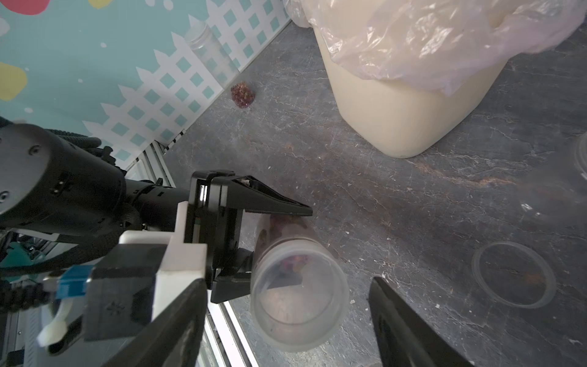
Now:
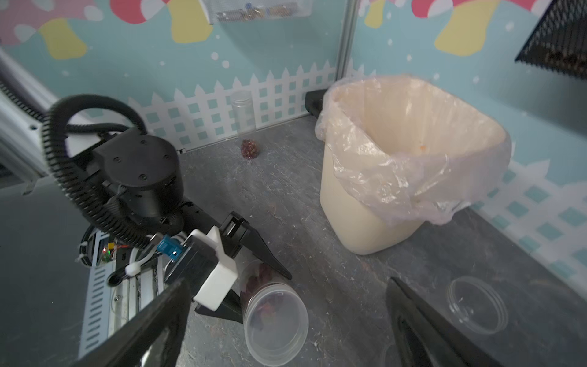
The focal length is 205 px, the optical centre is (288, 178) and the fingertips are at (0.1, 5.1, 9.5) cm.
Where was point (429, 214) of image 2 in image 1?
[524, 38]
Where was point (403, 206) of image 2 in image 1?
[472, 39]
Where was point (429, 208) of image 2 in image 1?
[521, 26]
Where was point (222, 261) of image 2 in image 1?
[166, 265]
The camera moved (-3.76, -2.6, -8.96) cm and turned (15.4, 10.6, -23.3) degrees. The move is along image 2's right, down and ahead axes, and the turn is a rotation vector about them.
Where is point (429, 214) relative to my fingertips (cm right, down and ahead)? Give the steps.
Match in image 1: (524, 38)
Lens distortion: small
Corrected for the turn = (524, 38) rotated by (-15.4, -10.6, 23.3) degrees = (456, 193)
Parallax in x = 456 − 429 = 27 px
Pixels from centre = 456 − 288 = 168 px
Depth = (focal length × move right − pixels from centre × move ahead) / parallax = (205 × (-3.76) − 168 × (-8.96)) / 27 = (-770.8 − (-1505.28)) / 27 = 734.48 / 27 = 27.2 cm
Right of the camera ≈ 18.7 cm
Down from the camera ≈ 4.6 cm
From the fingertips = (right, down, depth) − fingertips = (18.7, 4.6, 27.2) − (0.1, 5.1, 9.5) = (18.6, -0.5, 17.7) cm
Between the fingers? no
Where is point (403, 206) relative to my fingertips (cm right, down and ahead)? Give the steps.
Match in image 1: (472, 39)
Lens distortion: small, but non-square pixels can throw off triangulation
Depth ≈ 23.1 cm
Right of the camera ≈ 13.0 cm
Down from the camera ≈ 3.0 cm
From the fingertips = (right, down, depth) − fingertips = (13.0, 3.0, 23.1) − (0.1, 5.1, 9.5) = (12.9, -2.1, 13.6) cm
Between the fingers? no
